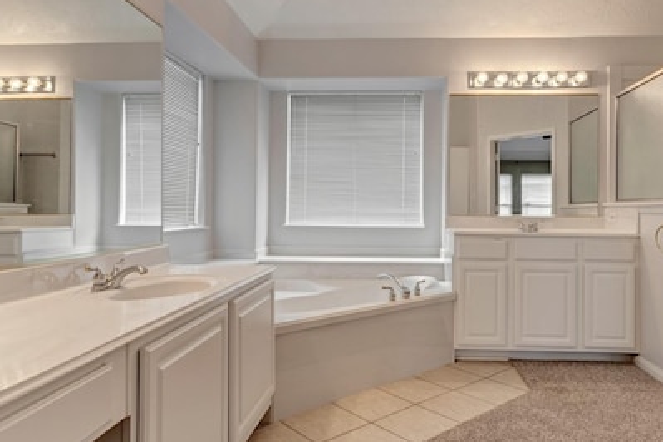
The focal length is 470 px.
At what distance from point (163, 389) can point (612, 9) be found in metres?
3.80

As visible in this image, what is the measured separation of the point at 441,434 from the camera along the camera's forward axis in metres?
2.24

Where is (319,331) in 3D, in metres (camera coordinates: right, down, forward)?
(-0.05, 0.59, 2.60)

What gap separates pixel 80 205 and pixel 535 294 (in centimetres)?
272

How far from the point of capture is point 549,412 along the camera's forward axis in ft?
7.94

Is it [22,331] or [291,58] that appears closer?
[22,331]

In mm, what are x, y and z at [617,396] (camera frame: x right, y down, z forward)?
(1628, 988, 2596)

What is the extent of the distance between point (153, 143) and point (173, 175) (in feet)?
3.75

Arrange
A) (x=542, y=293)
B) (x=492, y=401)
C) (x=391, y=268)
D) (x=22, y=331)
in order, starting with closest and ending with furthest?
(x=22, y=331) < (x=492, y=401) < (x=542, y=293) < (x=391, y=268)

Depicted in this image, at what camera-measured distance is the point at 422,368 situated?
3.08 metres

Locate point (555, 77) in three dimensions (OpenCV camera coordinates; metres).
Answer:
(1.79, -1.15, 3.52)

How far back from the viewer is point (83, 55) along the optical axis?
6.04ft

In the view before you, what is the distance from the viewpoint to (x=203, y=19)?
9.22ft

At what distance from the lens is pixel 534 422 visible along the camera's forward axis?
2.32 metres

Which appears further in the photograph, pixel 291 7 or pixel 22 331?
pixel 291 7

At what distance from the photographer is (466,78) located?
3.64m

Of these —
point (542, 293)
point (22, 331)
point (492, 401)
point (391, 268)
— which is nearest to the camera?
point (22, 331)

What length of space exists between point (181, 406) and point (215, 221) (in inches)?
108

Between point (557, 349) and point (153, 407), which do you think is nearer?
point (153, 407)

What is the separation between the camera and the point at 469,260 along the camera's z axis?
125 inches

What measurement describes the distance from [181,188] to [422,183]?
2.00 m

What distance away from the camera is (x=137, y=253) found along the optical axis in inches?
88.1

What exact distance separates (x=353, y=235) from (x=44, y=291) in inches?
110
